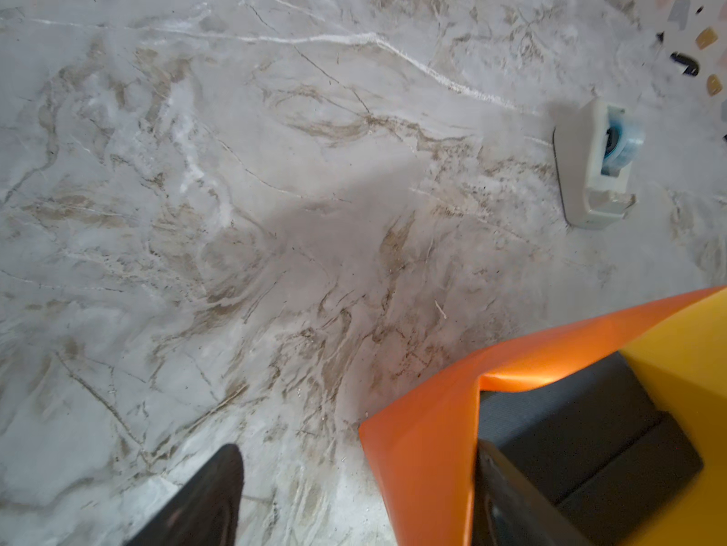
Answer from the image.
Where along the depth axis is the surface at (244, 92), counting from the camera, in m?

0.299 meters

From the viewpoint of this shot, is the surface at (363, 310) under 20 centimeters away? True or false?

False

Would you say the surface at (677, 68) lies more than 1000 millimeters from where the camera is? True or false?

False

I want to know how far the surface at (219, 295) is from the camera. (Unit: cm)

24.9 centimeters

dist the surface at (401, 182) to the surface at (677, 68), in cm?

46.1 centimeters

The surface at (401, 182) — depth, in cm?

31.0 centimeters

